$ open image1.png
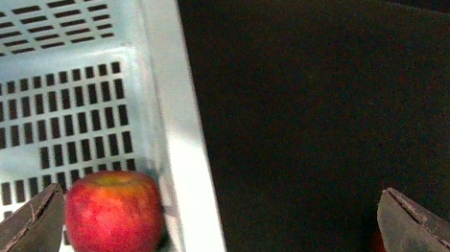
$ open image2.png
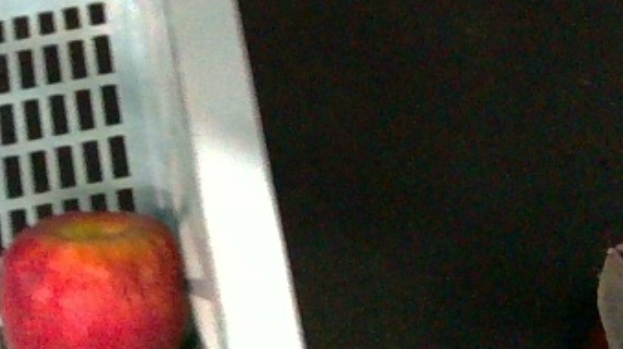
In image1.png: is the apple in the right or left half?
Left

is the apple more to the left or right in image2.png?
Left

